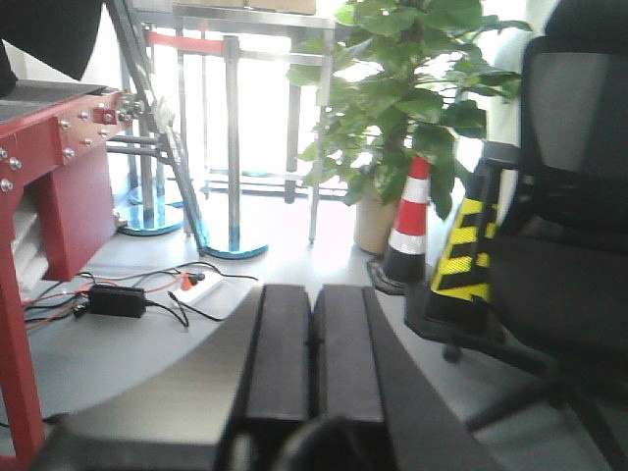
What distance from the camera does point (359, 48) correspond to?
66.30 inches

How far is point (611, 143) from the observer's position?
123.3 centimetres

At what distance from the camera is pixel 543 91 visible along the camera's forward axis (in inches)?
49.41

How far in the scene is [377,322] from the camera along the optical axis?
10.1 cm

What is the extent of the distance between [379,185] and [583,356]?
0.988m

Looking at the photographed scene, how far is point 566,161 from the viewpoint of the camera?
1.273 m

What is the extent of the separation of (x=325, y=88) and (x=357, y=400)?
188.7cm

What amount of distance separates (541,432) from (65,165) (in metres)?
1.296

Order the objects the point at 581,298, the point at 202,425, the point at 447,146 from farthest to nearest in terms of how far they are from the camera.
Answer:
the point at 447,146 > the point at 581,298 > the point at 202,425

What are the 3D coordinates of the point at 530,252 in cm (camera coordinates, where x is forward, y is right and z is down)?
(120.4, 55.8, 10.1)

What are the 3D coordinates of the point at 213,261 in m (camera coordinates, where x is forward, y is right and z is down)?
(1.991, -0.374, 0.204)

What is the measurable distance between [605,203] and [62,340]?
1.585 metres

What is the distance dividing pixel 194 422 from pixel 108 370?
1.477 metres

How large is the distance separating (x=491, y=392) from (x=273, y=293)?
1460 mm

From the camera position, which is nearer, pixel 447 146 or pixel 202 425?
pixel 202 425

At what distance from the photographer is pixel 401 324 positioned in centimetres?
166.1

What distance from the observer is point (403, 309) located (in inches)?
68.84

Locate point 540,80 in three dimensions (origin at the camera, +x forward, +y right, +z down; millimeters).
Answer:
(1252, 604, -336)

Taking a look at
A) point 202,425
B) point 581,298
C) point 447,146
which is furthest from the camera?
point 447,146

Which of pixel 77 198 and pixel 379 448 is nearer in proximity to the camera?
pixel 379 448

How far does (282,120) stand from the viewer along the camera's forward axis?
2.611 m

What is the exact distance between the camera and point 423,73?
2024 mm

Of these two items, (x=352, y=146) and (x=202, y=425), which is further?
(x=352, y=146)
